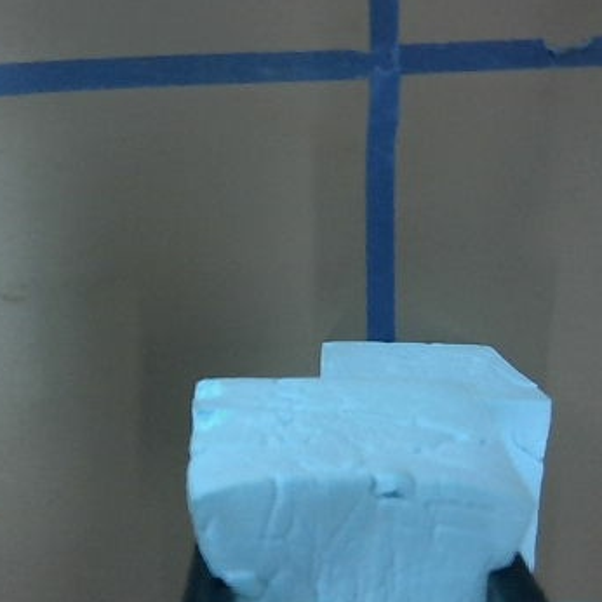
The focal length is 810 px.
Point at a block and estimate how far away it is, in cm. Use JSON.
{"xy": [357, 503], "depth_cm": 13.6}
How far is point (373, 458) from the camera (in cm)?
14.3
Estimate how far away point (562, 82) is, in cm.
27.1
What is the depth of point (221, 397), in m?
0.167
